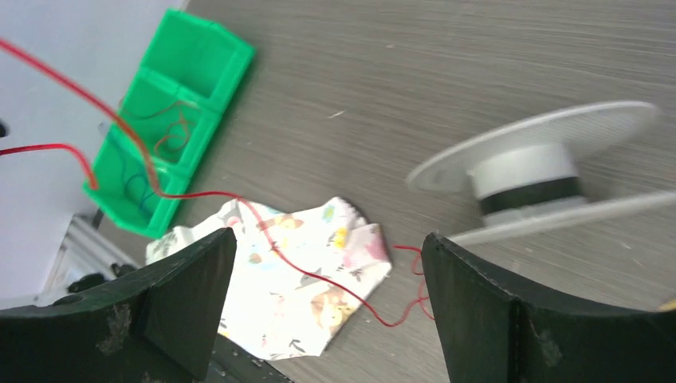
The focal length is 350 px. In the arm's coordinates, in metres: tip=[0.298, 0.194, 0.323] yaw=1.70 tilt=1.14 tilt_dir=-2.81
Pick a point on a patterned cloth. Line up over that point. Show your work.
Patterned cloth: pixel (287, 310)
Spot straight below the gripper: (432, 260)
Offset right in the image ≈ -0.198 m
Offset up in the image ≈ -0.065 m
Image right, in the arm's axes = (cos(yaw), sin(yaw)) = (cos(1.70), sin(1.70)) = (-0.129, 0.992)
Image up, in the arm's axes = (-sin(yaw), cos(yaw)) = (-0.992, -0.129)
Move = offset right * image right + offset up * image up = -0.198 * (-0.129, 0.992) + (-0.065) * (-0.992, -0.129) = (0.090, -0.188) m
Goal = tip + move = (0.298, 0.194) + (0.090, -0.188) = (0.388, 0.006) m
Length of the move = sqrt(0.090^2 + (-0.188)^2) = 0.208 m
Lined up to begin with (within 0.02 m)? 0.208 >= 0.02, so no
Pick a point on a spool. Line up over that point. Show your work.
Spool: pixel (515, 163)
Spot straight below the gripper: (432, 260)
Offset right in the image ≈ 0.091 m
Offset up in the image ≈ 0.070 m
Image right, in the arm's axes = (cos(yaw), sin(yaw)) = (cos(1.70), sin(1.70)) = (-0.129, 0.992)
Image up, in the arm's axes = (-sin(yaw), cos(yaw)) = (-0.992, -0.129)
Move = offset right * image right + offset up * image up = 0.091 * (-0.129, 0.992) + 0.070 * (-0.992, -0.129) = (-0.081, 0.081) m
Goal = tip + move = (0.298, 0.194) + (-0.081, 0.081) = (0.217, 0.275) m
Length of the move = sqrt((-0.081)^2 + 0.081^2) = 0.115 m
Lined up to begin with (within 0.02 m)? 0.115 >= 0.02, so no
